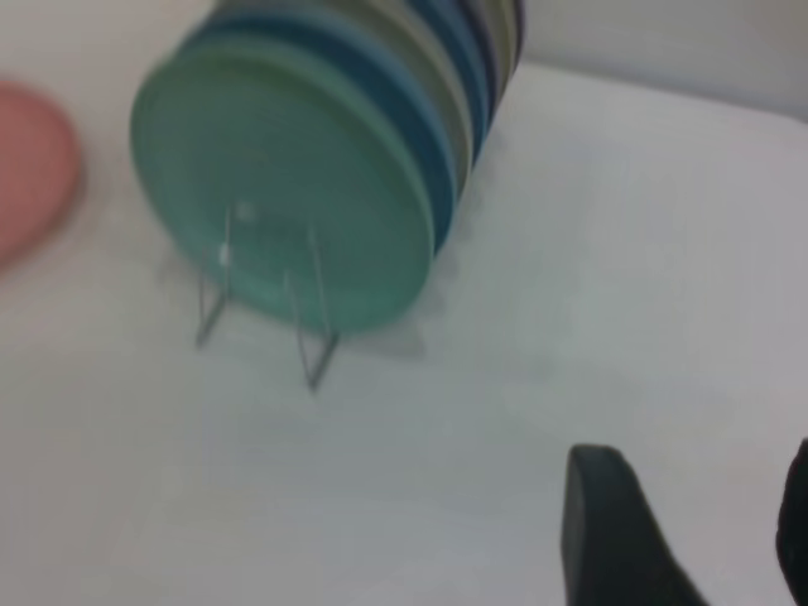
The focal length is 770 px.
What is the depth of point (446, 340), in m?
0.54
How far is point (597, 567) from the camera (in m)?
0.09
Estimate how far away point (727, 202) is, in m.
0.64
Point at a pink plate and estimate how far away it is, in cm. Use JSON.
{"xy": [41, 157], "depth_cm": 60.3}
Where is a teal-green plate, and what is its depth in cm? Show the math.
Position in the image: (254, 133)
Edges: (165, 64), (406, 305)
Apparent size = √((406 - 165)² + (305 - 64)²) = 341 px
Physical size ≈ 19.4 cm
Depth = focal length × physical size / apparent size = 770 × 19.4 / 341 = 43.8 cm
